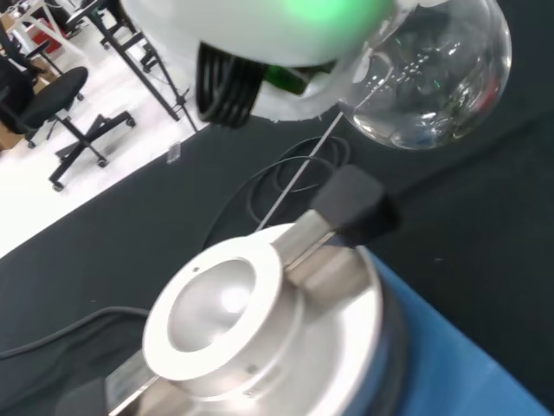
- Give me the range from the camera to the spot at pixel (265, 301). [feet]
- ~0.7 ft.
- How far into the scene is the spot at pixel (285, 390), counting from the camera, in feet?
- ~0.7 ft.
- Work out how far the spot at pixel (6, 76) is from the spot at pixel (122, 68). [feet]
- ~4.2 ft.
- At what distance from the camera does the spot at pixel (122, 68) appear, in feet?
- ~14.5 ft.
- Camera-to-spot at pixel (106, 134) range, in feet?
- ~11.6 ft.
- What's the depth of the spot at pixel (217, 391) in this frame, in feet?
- ~0.7 ft.
